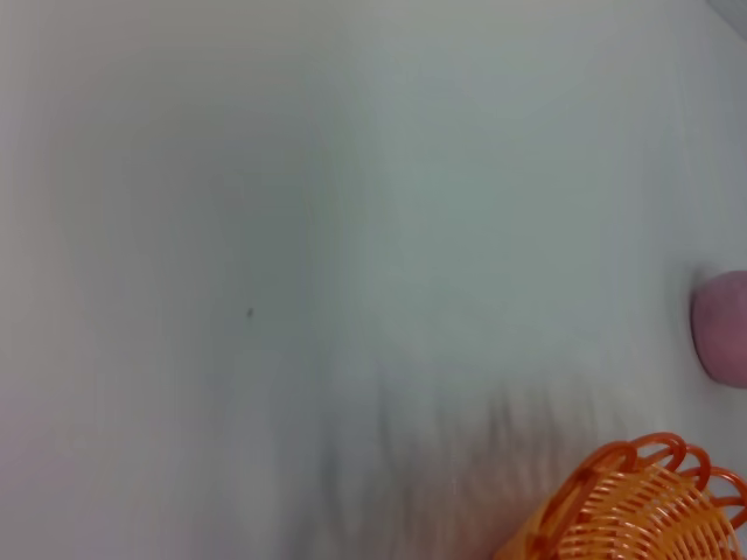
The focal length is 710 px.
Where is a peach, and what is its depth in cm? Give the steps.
Pixel: (723, 327)
Opposite edges: (717, 274), (717, 382)
Size in the image = 382 - 274 = 108 px
Real size ~ 5.5 cm
Distance = focal length * real size / size in the image = 710 * 5.5 / 108 = 36.2 cm
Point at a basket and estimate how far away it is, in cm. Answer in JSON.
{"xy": [636, 501], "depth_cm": 21.9}
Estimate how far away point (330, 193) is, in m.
0.21
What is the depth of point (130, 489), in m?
0.15
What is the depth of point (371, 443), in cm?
19.8
